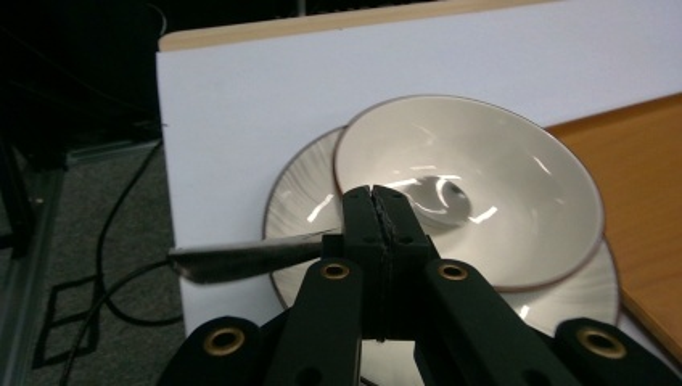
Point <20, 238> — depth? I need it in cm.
95.4cm
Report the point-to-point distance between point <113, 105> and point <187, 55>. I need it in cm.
101.8cm
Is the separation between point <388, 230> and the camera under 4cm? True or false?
False
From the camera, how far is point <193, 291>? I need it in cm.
19.5cm
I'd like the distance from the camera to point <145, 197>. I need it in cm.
109.0cm
